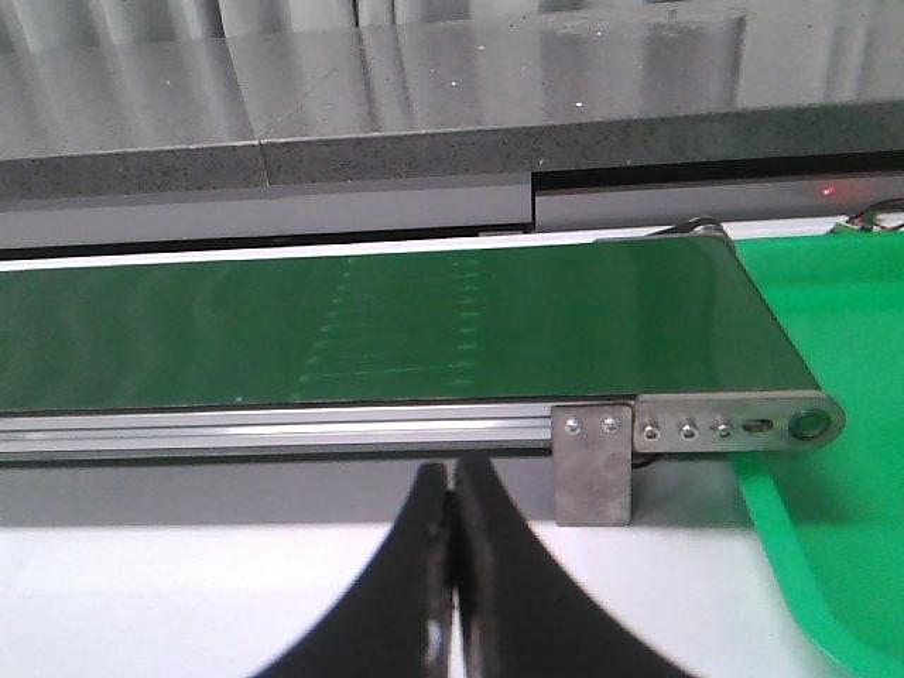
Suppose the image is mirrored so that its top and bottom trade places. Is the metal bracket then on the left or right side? right
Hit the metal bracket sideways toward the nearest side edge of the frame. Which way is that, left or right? right
